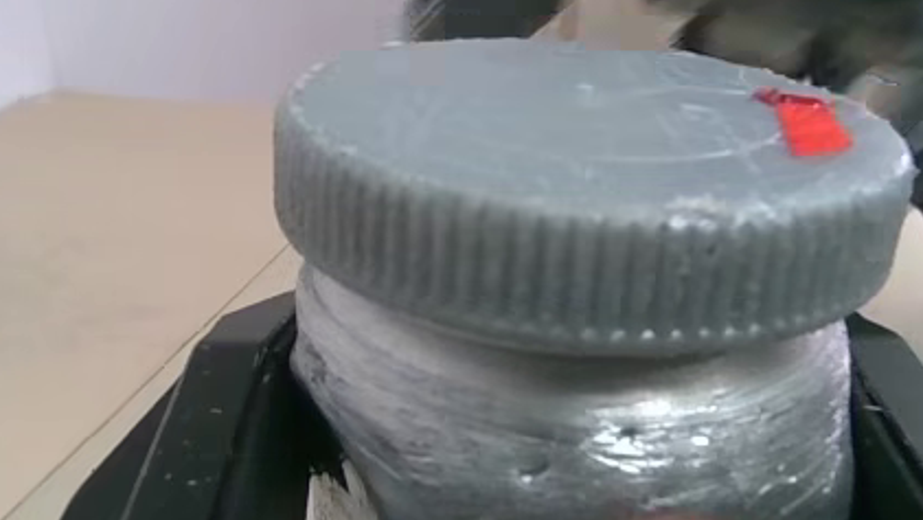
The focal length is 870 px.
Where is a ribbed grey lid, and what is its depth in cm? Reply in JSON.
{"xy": [520, 194], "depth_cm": 5.7}
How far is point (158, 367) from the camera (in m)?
0.376
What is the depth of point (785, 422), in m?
0.063
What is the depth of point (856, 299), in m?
0.061
